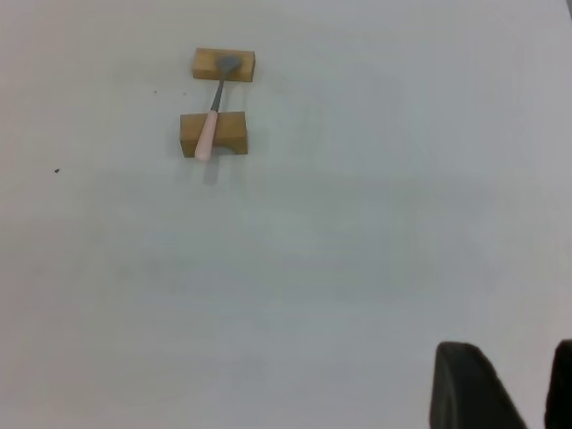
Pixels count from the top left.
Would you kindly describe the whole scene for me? A pale, mostly bare surface holds two brown blocks near the upper left. A utensil that looks like a spoon, with a pink handle and a grey head, lies across them. Black gripper fingers show at the bottom right corner.
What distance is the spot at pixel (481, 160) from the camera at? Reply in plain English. The spot at pixel (481, 160) lies at roughly 58.1 cm from the camera.
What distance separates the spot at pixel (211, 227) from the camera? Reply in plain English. In camera coordinates, the spot at pixel (211, 227) has a depth of 53.5 cm.
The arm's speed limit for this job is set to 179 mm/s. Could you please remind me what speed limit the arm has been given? 179 mm/s
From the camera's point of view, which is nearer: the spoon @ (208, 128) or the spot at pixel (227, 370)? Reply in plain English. Between the spot at pixel (227, 370) and the spoon @ (208, 128), the nearer to the camera turns out to be the spot at pixel (227, 370).
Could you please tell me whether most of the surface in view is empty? Yes, most of the surface is empty.
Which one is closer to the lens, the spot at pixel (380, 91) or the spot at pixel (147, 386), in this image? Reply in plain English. Weighing the spot at pixel (380, 91) against the spot at pixel (147, 386) for camera distance, the nearer is the spot at pixel (147, 386).
